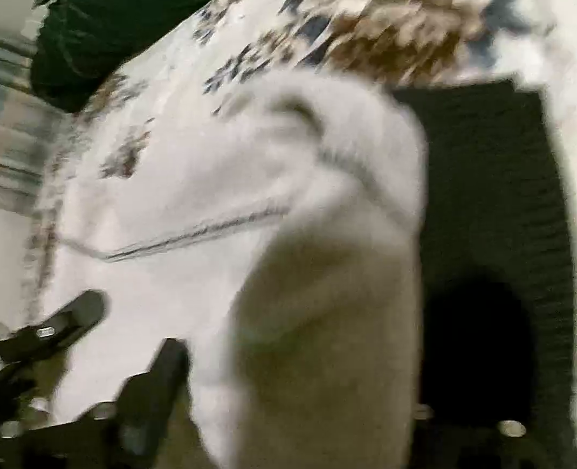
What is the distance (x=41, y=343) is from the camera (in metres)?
0.20

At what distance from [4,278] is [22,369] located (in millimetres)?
1552

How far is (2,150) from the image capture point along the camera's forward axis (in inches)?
48.55

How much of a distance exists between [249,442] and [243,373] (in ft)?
0.06

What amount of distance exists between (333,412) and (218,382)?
31 mm

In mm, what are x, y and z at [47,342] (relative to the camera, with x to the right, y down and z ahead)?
(-184, 81, 202)

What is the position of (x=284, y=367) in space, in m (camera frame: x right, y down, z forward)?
(-0.001, 0.035, 0.084)

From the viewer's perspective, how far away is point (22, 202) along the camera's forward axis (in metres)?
1.33

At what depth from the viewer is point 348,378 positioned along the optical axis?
8.2 cm

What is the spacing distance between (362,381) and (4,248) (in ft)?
6.00

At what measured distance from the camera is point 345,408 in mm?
78

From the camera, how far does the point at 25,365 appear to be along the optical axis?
0.605 feet

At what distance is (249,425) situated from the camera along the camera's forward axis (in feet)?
0.25

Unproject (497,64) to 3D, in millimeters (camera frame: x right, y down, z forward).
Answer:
(178, -144, 216)

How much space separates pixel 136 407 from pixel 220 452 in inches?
1.02

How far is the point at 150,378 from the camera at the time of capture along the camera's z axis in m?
0.09

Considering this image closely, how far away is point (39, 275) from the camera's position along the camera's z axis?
93.4 centimetres

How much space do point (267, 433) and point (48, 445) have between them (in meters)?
0.06
